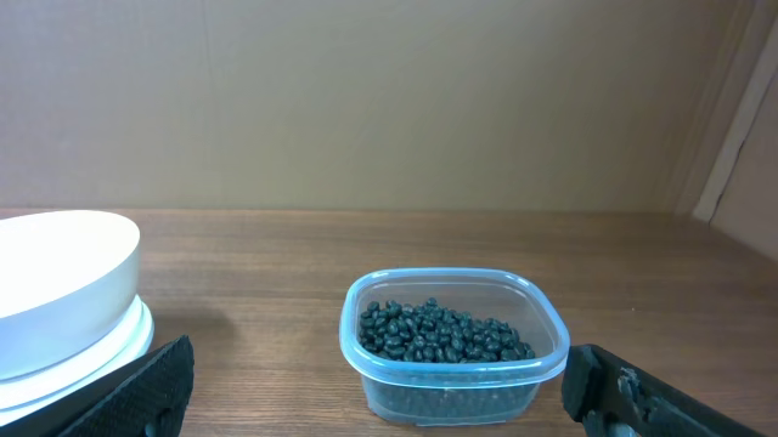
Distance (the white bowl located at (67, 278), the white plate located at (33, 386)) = 12 cm
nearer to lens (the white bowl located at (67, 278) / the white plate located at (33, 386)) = the white plate
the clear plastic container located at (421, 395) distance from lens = 26 cm
